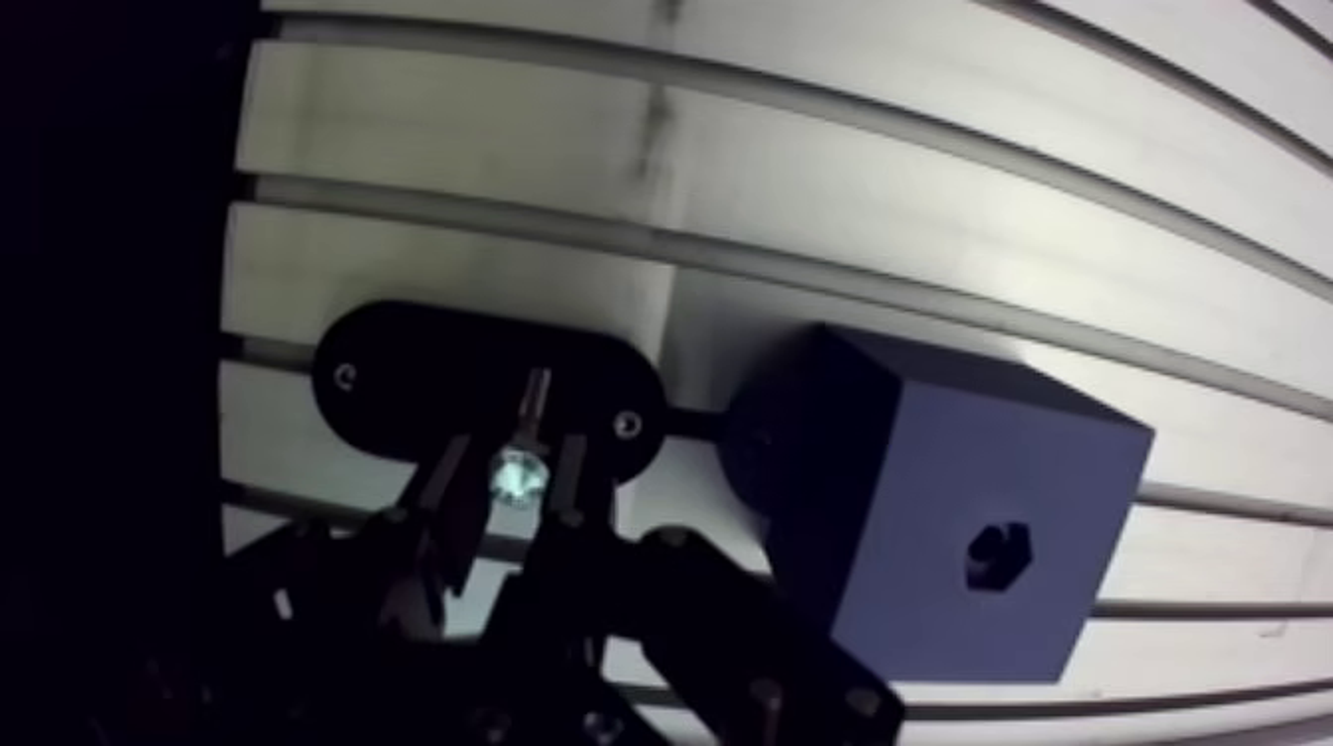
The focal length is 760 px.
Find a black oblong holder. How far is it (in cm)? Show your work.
Position in the image: (419, 375)
Opposite edges: (314, 368), (666, 419)
Size in the image = sqrt((666 - 314)**2 + (419 - 368)**2) = 356 px
Physical size ~ 10.3 cm
Distance from the camera = focal length * physical size / size in the image = 760 * 10.3 / 356 = 22.0 cm
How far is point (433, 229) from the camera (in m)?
0.21
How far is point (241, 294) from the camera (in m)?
0.21
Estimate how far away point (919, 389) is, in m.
0.15
